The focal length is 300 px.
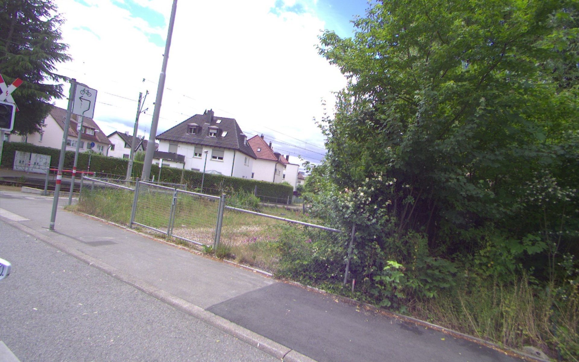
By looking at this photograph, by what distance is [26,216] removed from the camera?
7373mm

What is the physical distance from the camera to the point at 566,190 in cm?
439

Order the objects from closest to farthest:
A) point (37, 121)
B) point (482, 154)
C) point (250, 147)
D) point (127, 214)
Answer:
point (482, 154) → point (127, 214) → point (37, 121) → point (250, 147)

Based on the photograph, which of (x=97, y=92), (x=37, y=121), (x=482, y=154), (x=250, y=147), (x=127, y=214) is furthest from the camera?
(x=250, y=147)

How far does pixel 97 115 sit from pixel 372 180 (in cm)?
597

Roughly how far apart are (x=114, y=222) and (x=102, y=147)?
61184 millimetres

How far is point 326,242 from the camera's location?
5876 millimetres

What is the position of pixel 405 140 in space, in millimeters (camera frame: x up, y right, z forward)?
(630, 1546, 4013)

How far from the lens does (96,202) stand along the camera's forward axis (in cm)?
877

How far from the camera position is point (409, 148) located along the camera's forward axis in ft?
13.3

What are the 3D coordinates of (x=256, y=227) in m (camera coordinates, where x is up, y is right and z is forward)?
(-1.31, -1.23, 10.64)

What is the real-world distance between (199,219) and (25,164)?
2054cm

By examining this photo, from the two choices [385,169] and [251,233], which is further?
[251,233]

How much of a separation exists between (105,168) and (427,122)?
88.7 feet

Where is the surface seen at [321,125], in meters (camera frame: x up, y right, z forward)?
(0.97, 0.48, 4.73)

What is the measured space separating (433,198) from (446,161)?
0.89 meters

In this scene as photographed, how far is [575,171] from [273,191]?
101ft

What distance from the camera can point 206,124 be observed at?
44.2m

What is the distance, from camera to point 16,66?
764 inches

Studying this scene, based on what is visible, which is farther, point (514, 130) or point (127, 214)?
point (127, 214)

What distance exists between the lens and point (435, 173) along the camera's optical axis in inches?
167

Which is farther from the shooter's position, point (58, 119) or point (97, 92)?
point (58, 119)

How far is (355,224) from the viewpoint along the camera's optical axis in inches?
174
